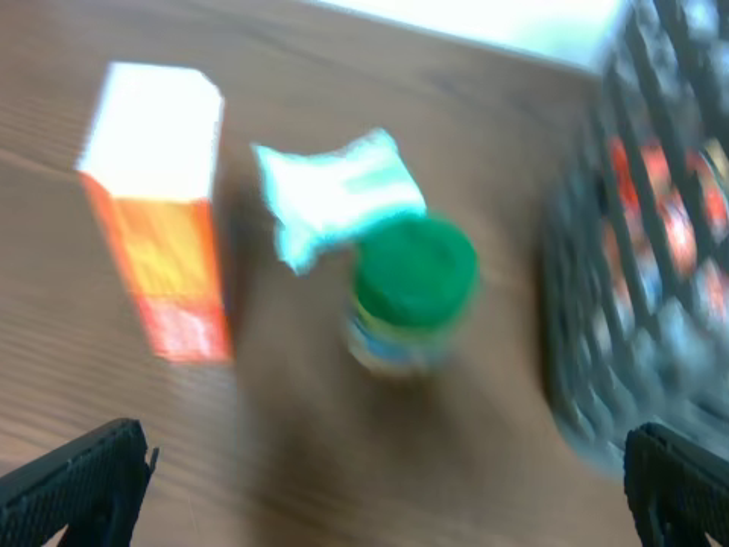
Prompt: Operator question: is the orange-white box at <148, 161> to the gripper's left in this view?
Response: yep

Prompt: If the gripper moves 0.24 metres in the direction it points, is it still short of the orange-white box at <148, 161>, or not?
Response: nope

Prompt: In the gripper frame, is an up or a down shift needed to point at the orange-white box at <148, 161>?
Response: up

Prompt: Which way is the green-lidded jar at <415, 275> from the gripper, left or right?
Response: right

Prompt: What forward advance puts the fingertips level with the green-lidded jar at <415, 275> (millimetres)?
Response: 152 millimetres

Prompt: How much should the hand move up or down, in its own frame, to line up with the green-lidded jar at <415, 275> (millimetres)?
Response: down: 37 millimetres

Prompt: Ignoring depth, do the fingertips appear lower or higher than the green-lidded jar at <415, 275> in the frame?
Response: lower

